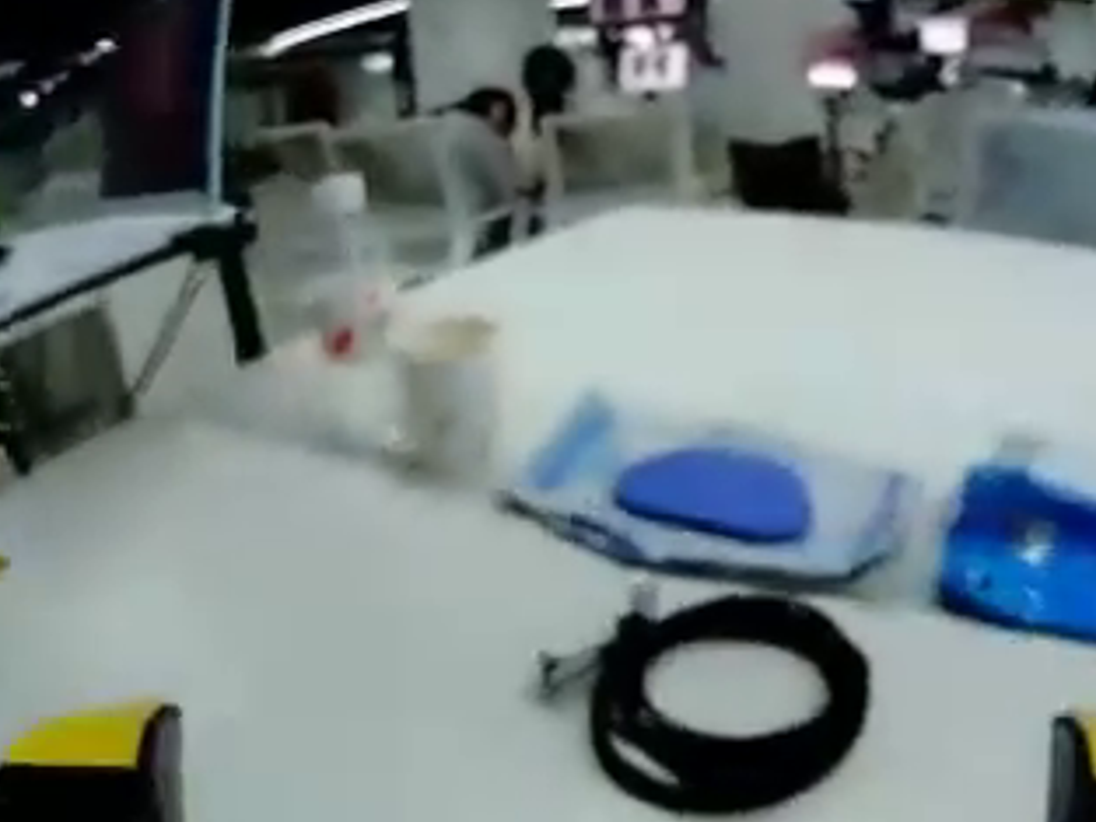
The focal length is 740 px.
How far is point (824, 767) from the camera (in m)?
0.223
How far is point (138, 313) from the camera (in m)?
1.604
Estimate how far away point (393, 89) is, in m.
5.171
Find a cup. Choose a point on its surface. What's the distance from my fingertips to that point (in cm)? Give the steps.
Where the fingertips would meet: at (668, 697), depth: about 12.8 cm
Cup: at (449, 355), depth: about 41.7 cm
Forward = object depth - fingertip depth = 41.7 - 12.8 = 28.9 cm
Right of the fingertips: about -10.0 cm
Down from the fingertips: about -7.8 cm
Total distance = sqrt(forward^2 + right^2 + down^2) = sqrt(28.9^2 + (-10.0)^2 + (-7.8)^2) = 31.6 cm
